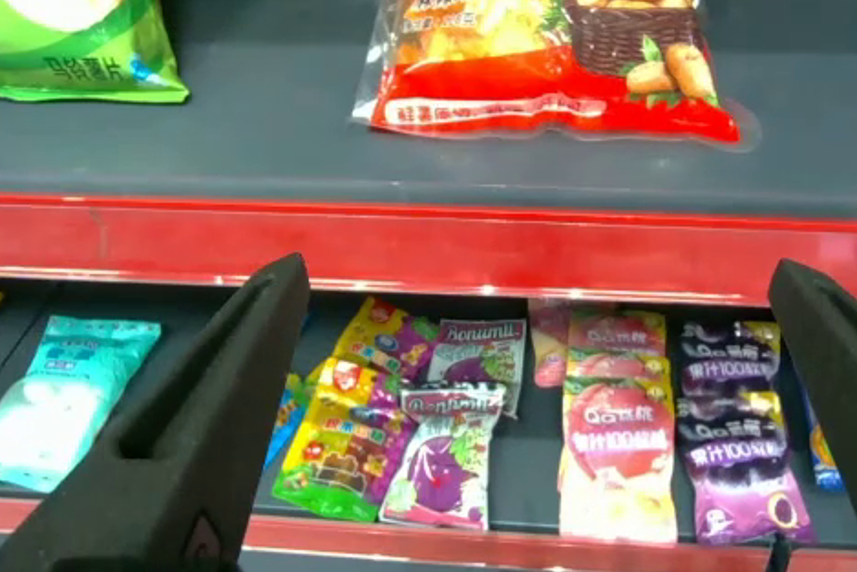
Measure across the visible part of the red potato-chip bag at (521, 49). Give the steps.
Real size ≈ 16.3 cm
Edge pixels: (371, 46), (707, 54)
Size in the image = √((707 − 371)² + (54 − 46)²) = 336 px
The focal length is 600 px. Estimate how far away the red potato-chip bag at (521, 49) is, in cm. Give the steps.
Distance from the camera = focal length × real size / size in the image = 600 × 16.3 / 336 = 29.1 cm
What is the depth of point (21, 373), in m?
0.698
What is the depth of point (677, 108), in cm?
28.7
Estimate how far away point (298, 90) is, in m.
0.327
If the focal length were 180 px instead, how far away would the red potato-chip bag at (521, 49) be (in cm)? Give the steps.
Distance from the camera = focal length × real size / size in the image = 180 × 16.3 / 336 = 8.7 cm
